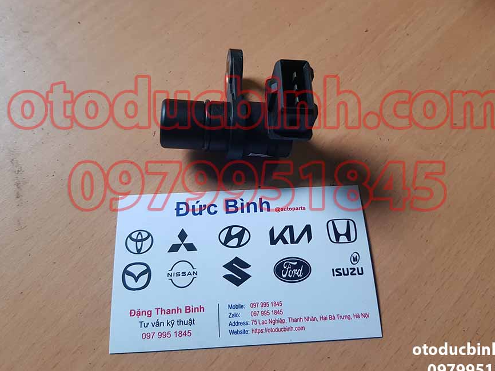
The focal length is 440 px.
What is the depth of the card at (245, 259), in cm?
15.5
